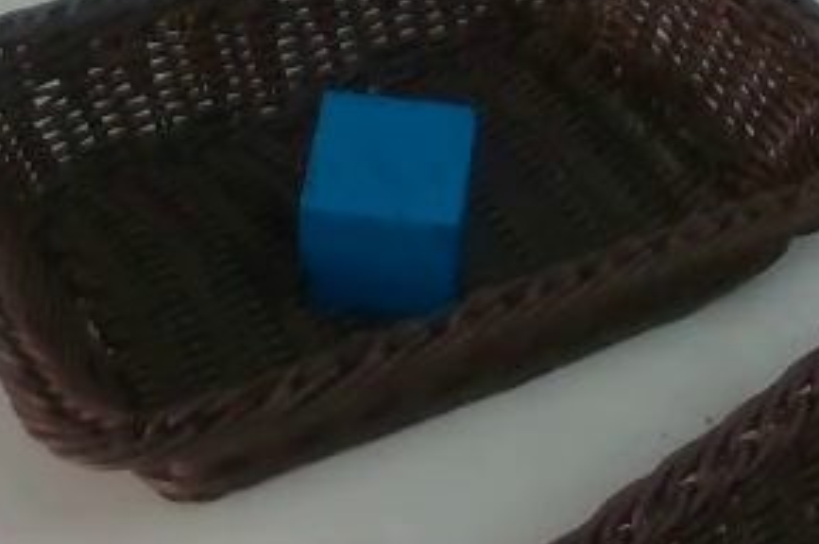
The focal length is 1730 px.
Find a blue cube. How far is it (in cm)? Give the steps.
Pixel: (381, 219)
Endpoints: (373, 312), (394, 98)
Apparent size = √((394 − 373)² + (312 − 98)²) = 215 px
Physical size ≈ 6.8 cm
Distance = focal length × physical size / apparent size = 1730 × 6.8 / 215 = 54.7 cm
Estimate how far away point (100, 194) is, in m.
0.598
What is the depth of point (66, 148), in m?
0.596
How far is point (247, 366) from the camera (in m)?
0.544
